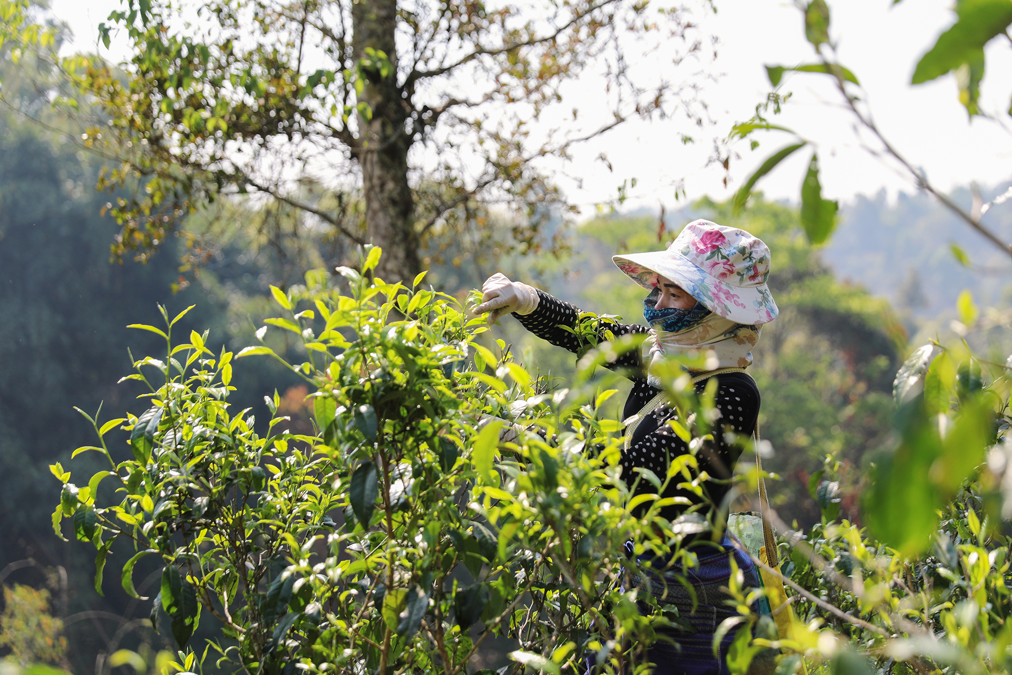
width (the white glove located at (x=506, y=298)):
0.09 metres
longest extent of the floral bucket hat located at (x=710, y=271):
0.35 metres
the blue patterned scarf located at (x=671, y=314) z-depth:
2.05 metres
